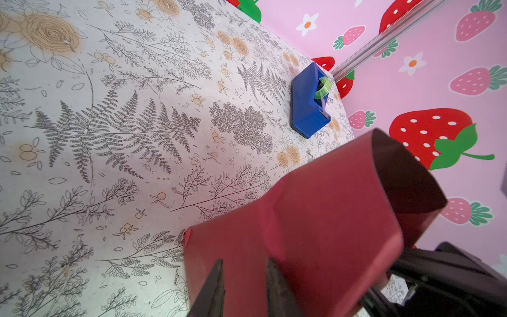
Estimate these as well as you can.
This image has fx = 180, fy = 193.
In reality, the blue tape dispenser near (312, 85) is 7.7 cm wide.
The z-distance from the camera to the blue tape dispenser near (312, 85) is 38.9 cm.
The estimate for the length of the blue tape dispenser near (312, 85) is 16.5 cm.
